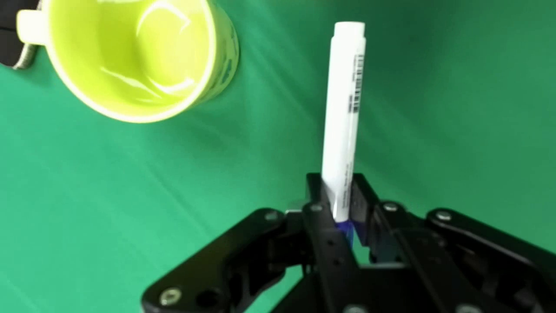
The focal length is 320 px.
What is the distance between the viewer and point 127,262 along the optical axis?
302mm

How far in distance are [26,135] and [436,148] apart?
1.135 feet

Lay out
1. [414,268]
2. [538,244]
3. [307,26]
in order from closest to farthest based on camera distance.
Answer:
[414,268], [307,26], [538,244]

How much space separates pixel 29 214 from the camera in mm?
289

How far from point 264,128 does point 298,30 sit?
0.266ft

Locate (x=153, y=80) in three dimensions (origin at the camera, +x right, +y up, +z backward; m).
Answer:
(-0.098, 0.061, -0.250)

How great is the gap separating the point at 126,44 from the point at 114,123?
0.070 meters

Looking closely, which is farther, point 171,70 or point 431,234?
point 171,70

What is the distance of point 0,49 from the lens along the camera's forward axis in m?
0.243

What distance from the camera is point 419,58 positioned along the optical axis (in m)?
0.250

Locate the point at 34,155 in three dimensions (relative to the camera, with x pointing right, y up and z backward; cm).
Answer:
(-21.1, 0.2, -27.4)

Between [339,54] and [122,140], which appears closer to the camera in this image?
[339,54]

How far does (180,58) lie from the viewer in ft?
0.808

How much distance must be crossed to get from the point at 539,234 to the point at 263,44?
0.296 metres

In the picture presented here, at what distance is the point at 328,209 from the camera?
0.418 feet

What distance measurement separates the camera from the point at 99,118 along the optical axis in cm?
26.4

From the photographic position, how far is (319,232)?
0.105m

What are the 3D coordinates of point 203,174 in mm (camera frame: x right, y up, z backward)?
(-67, -14, -278)

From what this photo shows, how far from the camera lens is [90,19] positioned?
0.605 feet

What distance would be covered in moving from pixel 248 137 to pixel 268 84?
1.85 inches

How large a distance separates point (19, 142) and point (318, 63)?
25.9 centimetres

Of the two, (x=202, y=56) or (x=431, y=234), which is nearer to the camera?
(x=431, y=234)

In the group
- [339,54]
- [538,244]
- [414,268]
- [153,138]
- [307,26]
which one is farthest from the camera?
[538,244]
